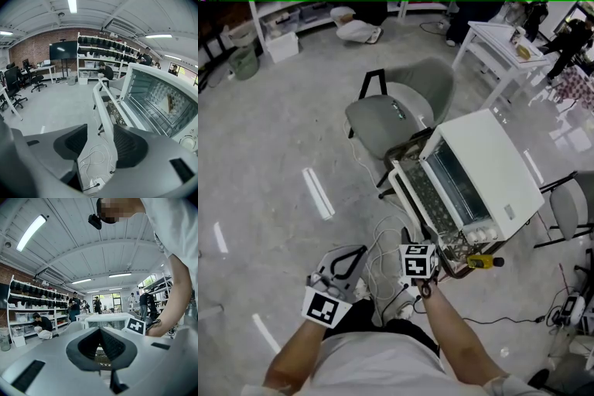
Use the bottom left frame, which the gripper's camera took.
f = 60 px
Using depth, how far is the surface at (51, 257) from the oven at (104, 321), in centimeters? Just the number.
275.6
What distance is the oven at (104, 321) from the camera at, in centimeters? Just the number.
45.7
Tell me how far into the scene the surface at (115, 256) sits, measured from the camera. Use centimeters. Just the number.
206.5
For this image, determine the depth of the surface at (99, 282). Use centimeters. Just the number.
444.9
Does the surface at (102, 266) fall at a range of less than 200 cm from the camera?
no
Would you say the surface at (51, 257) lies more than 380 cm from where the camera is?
no
